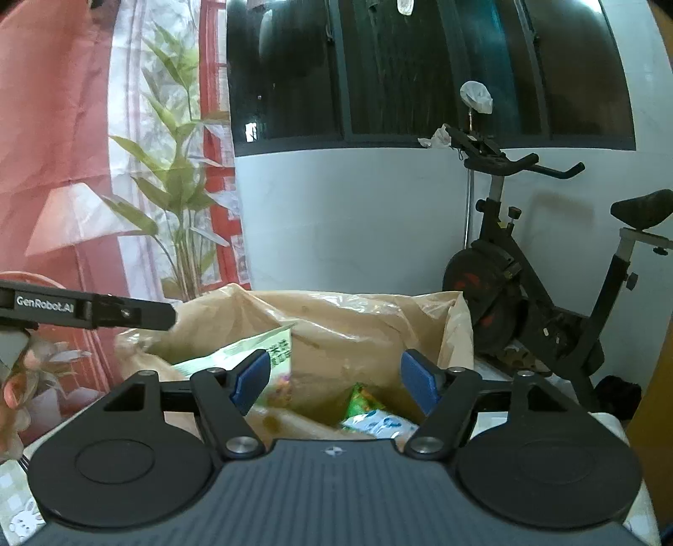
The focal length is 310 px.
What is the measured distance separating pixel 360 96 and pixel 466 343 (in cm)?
144.6

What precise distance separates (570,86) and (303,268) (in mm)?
1400

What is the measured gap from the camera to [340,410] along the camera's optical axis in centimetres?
36.2

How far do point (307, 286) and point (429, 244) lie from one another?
0.615 metres

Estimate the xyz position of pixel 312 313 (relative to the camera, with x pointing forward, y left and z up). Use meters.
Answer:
(0.357, 0.025, -0.039)

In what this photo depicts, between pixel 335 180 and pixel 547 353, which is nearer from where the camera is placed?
pixel 547 353

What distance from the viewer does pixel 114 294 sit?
542 mm

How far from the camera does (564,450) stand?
0.044 metres

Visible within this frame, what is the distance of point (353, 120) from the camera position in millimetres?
1308

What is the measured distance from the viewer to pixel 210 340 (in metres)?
0.351

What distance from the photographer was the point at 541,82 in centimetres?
97.6

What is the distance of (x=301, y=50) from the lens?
117.2cm

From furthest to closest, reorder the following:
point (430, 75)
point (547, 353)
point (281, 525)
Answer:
1. point (430, 75)
2. point (547, 353)
3. point (281, 525)

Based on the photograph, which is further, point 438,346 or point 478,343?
point 478,343

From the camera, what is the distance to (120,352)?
0.727ft

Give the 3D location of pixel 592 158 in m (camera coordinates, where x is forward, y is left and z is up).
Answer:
(0.792, -0.942, 0.441)

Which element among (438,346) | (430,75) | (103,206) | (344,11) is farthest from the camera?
(430,75)

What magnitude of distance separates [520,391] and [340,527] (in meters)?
0.062

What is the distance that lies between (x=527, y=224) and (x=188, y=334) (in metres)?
1.360

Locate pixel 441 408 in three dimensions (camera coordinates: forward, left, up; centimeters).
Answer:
(7.0, -2.6, -3.2)

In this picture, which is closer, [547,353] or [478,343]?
[547,353]

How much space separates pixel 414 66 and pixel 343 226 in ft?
3.317

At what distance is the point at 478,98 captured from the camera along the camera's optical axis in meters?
1.246
